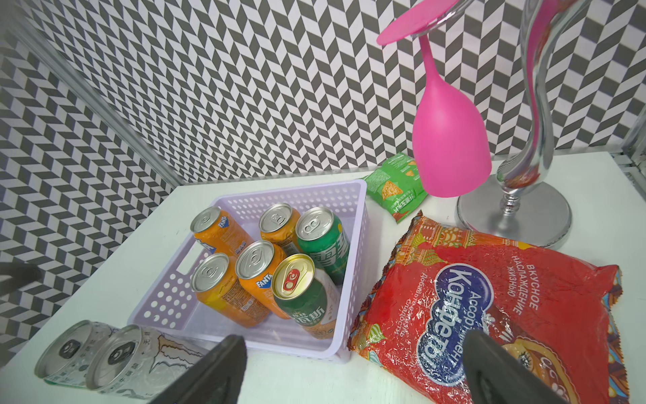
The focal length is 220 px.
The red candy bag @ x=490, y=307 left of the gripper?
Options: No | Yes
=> No
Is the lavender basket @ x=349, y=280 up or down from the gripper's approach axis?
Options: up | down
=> down
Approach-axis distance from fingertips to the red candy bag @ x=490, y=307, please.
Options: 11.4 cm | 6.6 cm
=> 11.4 cm
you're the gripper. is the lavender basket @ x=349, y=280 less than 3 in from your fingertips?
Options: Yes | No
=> No
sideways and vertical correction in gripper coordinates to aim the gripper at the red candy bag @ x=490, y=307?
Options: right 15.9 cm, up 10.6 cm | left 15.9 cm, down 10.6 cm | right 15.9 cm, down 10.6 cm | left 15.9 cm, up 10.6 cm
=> right 15.9 cm, down 10.6 cm
